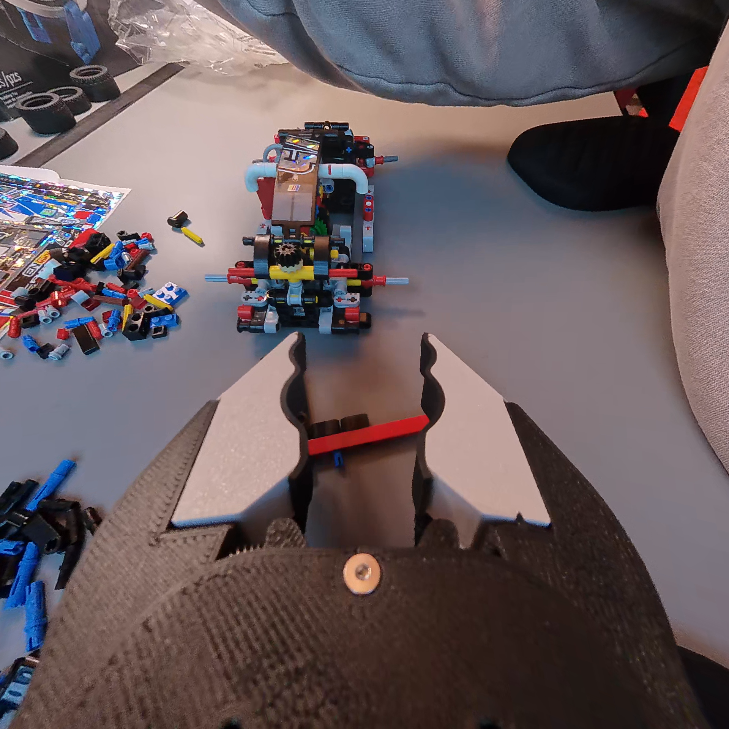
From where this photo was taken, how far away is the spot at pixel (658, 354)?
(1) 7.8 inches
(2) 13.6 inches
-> (1)
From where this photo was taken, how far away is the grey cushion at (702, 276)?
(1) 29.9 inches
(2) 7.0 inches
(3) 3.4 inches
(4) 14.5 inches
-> (2)
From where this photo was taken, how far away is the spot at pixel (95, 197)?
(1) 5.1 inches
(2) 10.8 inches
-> (2)
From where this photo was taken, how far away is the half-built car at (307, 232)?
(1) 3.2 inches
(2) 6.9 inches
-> (2)
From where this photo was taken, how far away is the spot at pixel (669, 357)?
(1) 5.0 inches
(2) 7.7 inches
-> (2)
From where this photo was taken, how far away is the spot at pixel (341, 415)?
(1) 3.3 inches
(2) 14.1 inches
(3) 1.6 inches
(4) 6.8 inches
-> (4)
